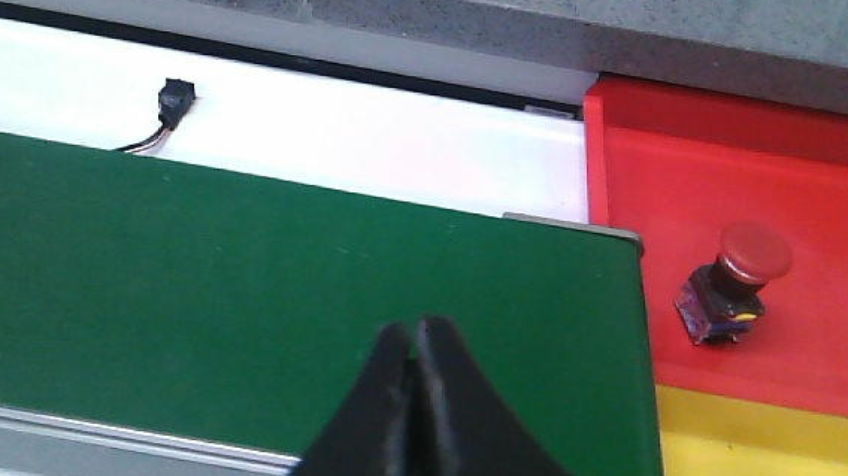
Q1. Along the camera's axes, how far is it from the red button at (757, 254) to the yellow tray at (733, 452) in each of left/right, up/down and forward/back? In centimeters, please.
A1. left 1.3 centimetres / down 10.6 centimetres / forward 0.1 centimetres

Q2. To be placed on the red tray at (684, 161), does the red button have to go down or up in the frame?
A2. up

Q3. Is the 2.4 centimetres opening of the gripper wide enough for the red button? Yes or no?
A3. no

